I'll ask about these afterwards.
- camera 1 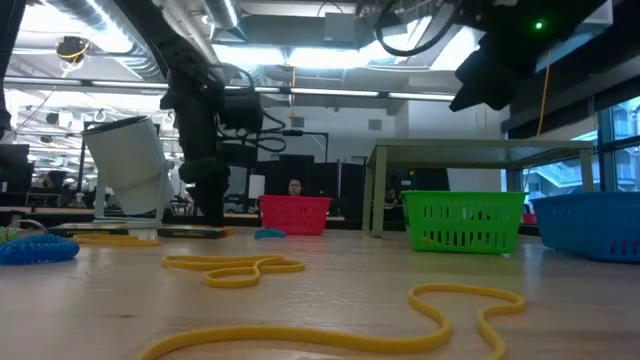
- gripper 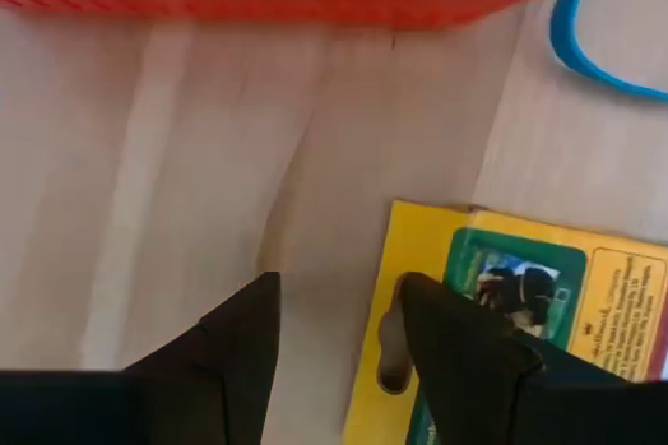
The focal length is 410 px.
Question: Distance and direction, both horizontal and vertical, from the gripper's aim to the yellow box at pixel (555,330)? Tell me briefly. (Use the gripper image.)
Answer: The move is 0.05 meters to the right and 0.00 meters down.

